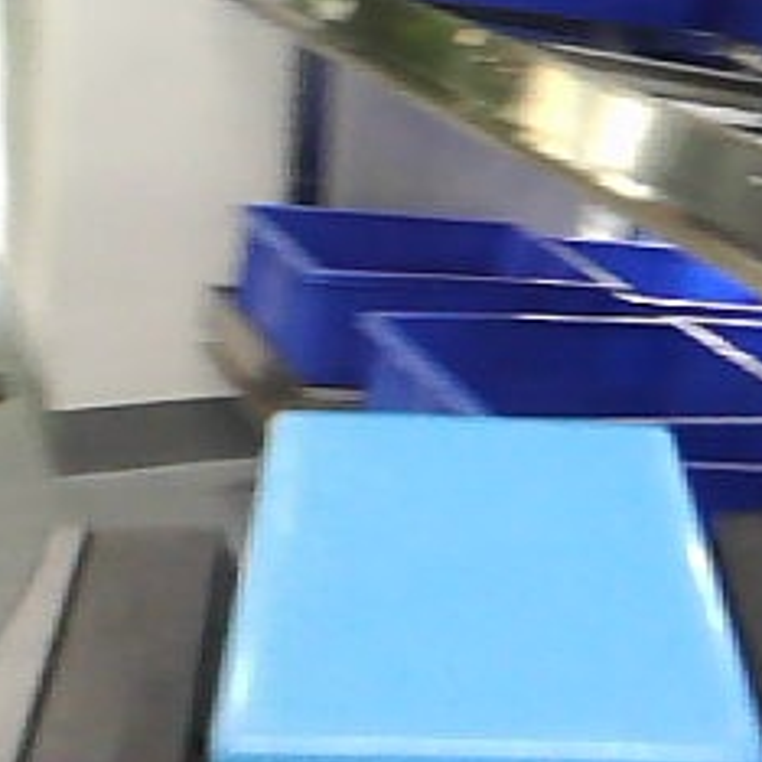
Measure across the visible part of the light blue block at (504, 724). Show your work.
True size: about 2.9 cm
Endpoints: (216, 724), (757, 724)
Size in pixels = 757 - 216 = 541 px
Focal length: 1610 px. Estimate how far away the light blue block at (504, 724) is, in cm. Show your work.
Distance = focal length * true size / size in pixels = 1610 * 2.9 / 541 = 8.6 cm
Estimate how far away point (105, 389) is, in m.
2.732
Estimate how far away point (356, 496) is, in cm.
10.8
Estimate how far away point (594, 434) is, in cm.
11.8
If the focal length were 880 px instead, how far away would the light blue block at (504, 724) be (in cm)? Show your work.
Distance = focal length * true size / size in pixels = 880 * 2.9 / 541 = 4.7 cm
